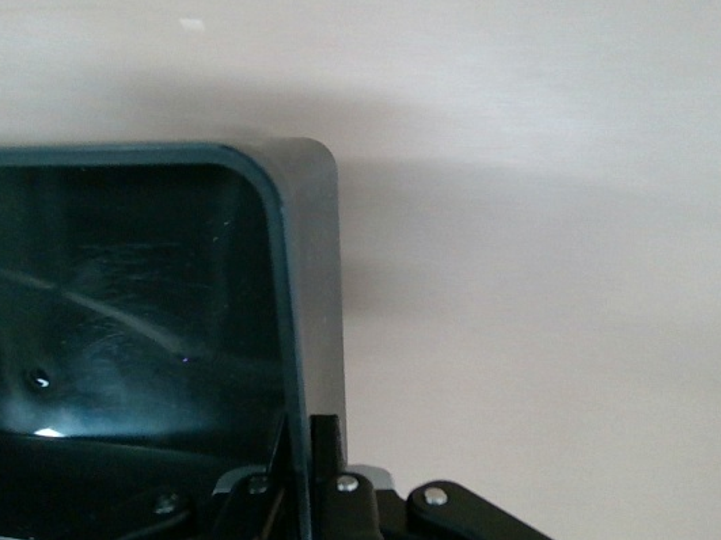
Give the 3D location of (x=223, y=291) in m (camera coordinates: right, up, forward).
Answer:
(-0.057, -0.009, 0.217)

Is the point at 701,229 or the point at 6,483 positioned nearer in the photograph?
the point at 6,483

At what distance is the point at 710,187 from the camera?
27.9 cm

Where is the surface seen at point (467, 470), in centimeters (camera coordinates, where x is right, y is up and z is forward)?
(6.7, -12.4, 33.2)

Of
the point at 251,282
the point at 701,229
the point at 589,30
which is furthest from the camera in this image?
the point at 701,229

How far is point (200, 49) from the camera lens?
269 millimetres

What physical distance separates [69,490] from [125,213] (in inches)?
4.86

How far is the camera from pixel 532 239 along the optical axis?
29.1cm

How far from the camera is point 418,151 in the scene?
28.0cm

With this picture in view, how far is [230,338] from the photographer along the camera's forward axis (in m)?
0.222

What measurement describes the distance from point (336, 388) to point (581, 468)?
0.211 meters

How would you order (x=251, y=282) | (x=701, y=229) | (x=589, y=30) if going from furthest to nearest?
(x=701, y=229) → (x=589, y=30) → (x=251, y=282)

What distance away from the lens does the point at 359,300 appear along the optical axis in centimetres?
30.4

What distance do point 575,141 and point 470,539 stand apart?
0.759 feet

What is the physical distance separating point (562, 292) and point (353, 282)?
0.386ft

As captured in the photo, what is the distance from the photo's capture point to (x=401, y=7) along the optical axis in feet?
0.855

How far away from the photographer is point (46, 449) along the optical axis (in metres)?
0.242

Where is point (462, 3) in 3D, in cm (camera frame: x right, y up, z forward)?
(5.1, 13.4, 25.9)

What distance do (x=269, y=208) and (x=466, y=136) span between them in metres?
0.193

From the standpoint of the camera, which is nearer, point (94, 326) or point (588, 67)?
point (94, 326)

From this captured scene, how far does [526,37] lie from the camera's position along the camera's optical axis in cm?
26.2

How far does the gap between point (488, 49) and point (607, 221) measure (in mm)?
113

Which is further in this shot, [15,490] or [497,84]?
[497,84]
